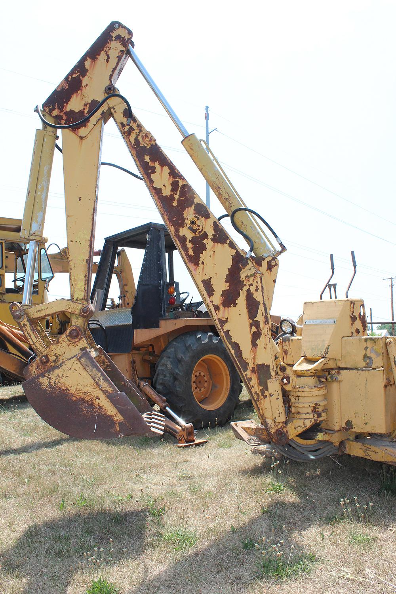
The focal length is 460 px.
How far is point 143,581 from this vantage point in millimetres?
2541

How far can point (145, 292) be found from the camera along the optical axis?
19.8ft

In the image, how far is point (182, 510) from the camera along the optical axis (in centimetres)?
340

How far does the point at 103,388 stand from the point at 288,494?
70.3 inches

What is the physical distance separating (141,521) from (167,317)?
10.7 ft

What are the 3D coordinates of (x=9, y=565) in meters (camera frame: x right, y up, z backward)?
(-1.10, -1.57, -2.69)

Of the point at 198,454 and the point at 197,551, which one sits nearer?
the point at 197,551

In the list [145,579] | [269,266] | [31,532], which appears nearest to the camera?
[145,579]

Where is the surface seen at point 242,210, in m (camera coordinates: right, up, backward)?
(0.37, 0.71, -3.80)

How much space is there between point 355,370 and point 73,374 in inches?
88.7

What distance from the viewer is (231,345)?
3.43 m

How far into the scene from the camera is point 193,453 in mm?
4820

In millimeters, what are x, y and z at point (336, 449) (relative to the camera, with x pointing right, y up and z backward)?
(1159, -1278, -3863)

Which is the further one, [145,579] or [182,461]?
[182,461]

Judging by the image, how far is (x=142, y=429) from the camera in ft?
9.78

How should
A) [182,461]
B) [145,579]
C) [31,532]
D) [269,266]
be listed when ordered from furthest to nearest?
[182,461], [269,266], [31,532], [145,579]

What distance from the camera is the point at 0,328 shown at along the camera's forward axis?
651 cm

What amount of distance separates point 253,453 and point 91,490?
1.55m

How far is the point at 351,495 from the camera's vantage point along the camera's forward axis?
3543 millimetres

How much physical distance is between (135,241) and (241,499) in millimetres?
4438

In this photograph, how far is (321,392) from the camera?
12.4 feet

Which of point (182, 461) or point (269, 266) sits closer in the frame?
point (269, 266)

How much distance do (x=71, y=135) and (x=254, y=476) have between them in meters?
3.18
